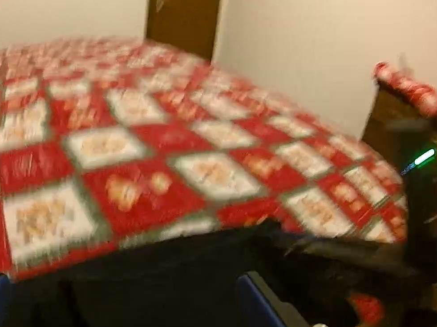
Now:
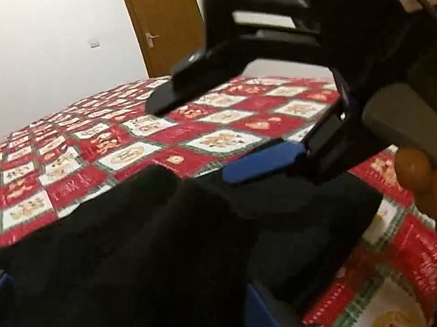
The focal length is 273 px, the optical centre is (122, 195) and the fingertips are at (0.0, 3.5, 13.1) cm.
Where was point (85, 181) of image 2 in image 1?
[45, 167]
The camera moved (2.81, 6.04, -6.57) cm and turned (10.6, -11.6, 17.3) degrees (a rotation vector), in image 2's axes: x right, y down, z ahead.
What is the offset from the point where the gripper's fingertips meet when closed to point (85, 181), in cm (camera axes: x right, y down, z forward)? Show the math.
Same point in image 1: (45, 167)
Lens distortion: small
Without the rotation = (45, 167) rotated by (-10.6, 11.6, -17.3) degrees = (104, 232)
Shift in y = 232 − 181 = 51 px
Pixels from centre = 232 − 195 = 37 px
Depth = (focal length × move down − pixels from centre × move ahead) ÷ shift = (273 × 6.04 − 37 × (-6.57)) ÷ 51 = (1648.92 − (-243.09)) ÷ 51 = 1892.01 ÷ 51 = 37.1 cm
Right of the camera = (x − centre x) × depth ÷ focal length = (85 − 122) × 37.1 ÷ 273 = -5.0 cm
Down from the camera = (y − centre y) × depth ÷ focal length = (181 − 195) × 37.1 ÷ 273 = -1.9 cm
From the fingertips = (right, down, depth) − fingertips = (-5.0, -1.9, 37.1) − (0.0, 3.5, 13.1) = (-5.0, -5.4, 24.0) cm
Between the fingers? no
